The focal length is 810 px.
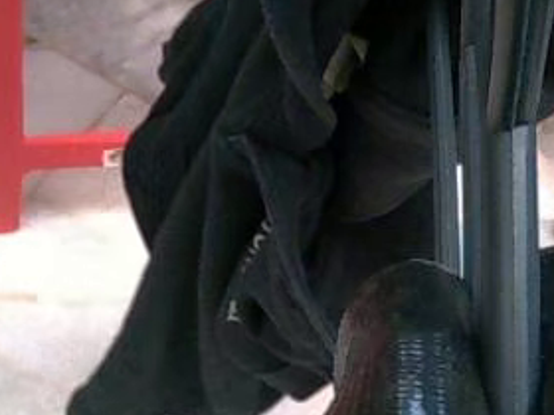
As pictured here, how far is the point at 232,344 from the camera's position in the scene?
325mm

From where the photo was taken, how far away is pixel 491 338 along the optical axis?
2.70 inches

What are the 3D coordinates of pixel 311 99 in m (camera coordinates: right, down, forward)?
(0.009, -0.025, 0.188)

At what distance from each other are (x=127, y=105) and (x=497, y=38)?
0.847 m

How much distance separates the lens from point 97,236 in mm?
821

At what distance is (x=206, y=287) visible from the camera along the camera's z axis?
12.45 inches

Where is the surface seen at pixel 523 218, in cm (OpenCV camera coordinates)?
(2.3, 0.1, 7.1)

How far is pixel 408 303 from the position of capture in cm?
7.3

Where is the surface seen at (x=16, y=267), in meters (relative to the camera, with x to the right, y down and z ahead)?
(-0.236, 0.057, 0.792)

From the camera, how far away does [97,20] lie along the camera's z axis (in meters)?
0.938

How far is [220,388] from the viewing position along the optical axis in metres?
0.366

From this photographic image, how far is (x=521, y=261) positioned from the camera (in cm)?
7.0

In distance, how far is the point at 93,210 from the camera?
2.735 feet

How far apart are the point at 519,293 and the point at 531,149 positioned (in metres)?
0.014
